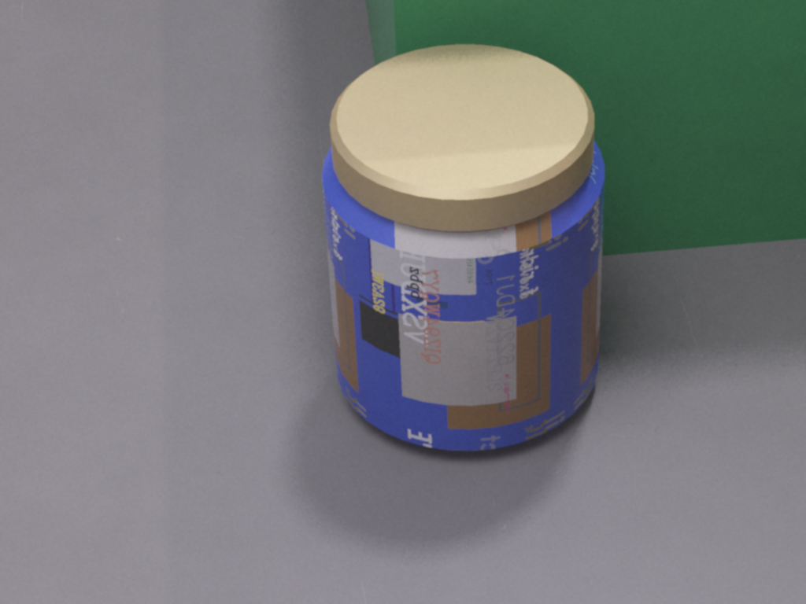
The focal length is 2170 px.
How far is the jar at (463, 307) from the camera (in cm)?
64.8
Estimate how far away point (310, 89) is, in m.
0.808
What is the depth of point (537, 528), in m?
0.631
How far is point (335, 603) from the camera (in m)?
0.611
